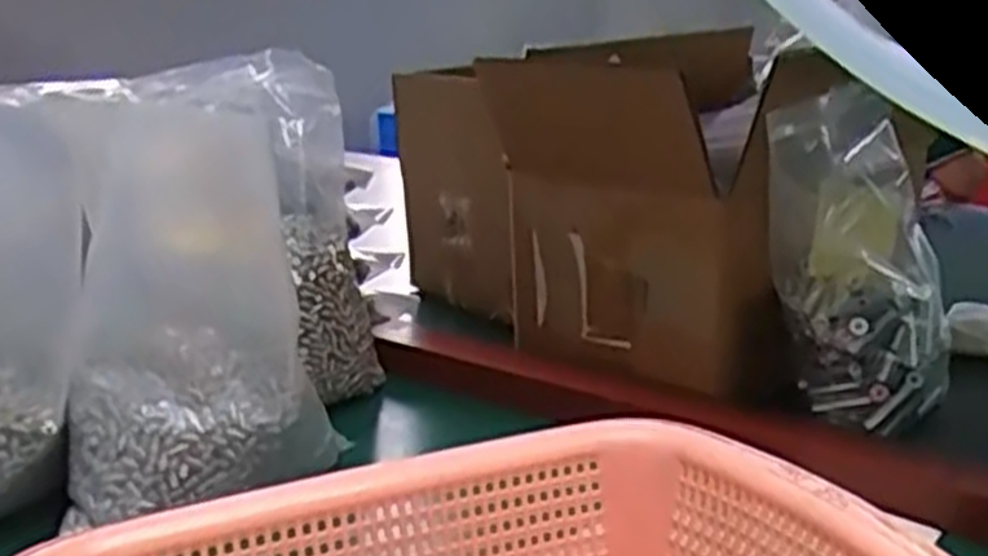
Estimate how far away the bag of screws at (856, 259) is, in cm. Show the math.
Edge pixels: (811, 97), (896, 432)
True span ≈ 20.5 cm
Span in pixels = sqrt((896 - 811)^2 + (432 - 97)^2) = 346 px
Focal length ≈ 1030 px
Distance from the camera = focal length * true span / span in pixels = 1030 * 20.5 / 346 = 61.0 cm
